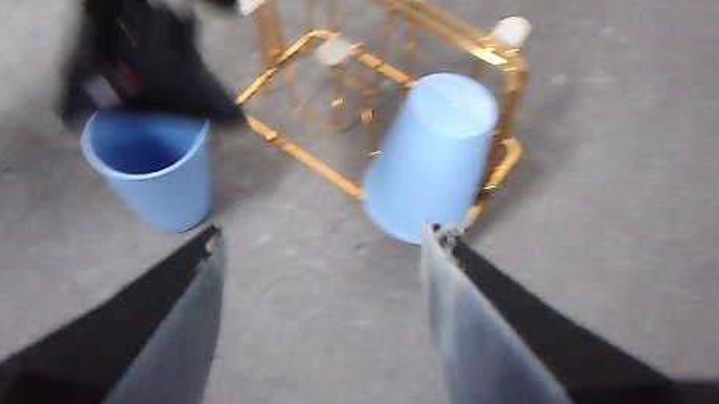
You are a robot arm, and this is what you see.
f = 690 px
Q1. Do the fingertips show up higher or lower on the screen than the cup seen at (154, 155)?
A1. lower

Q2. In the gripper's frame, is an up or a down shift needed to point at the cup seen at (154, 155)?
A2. down

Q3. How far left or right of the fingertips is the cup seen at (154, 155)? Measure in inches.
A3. left 5.6 inches

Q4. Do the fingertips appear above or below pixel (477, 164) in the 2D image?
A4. below

